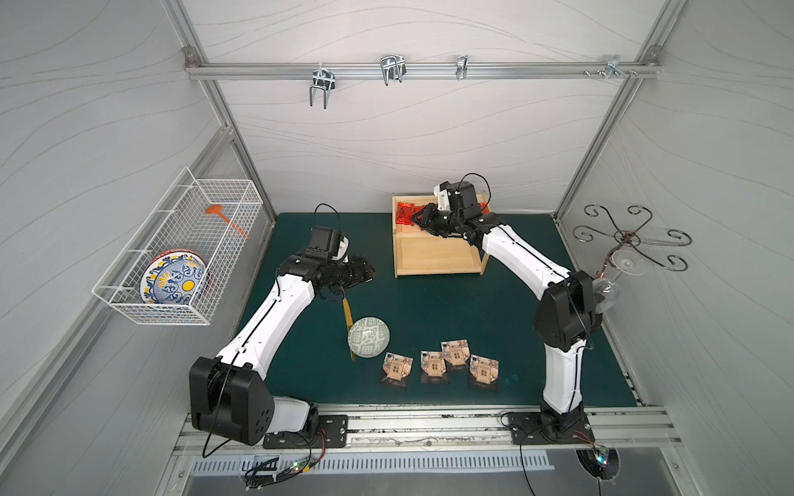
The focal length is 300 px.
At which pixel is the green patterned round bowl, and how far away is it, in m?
(369, 336), 0.902 m
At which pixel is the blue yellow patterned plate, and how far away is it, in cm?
(179, 276), 63.6 cm
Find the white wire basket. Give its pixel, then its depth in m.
(185, 259), 0.624 m
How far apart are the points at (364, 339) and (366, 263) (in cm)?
27.7
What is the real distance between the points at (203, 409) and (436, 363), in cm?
58.2
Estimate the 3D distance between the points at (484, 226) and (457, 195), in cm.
10.1
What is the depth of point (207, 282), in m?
0.597
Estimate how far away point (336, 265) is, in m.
0.693
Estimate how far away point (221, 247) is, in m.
0.635
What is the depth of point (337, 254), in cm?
67.0
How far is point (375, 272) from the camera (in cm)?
80.1
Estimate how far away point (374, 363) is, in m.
0.855
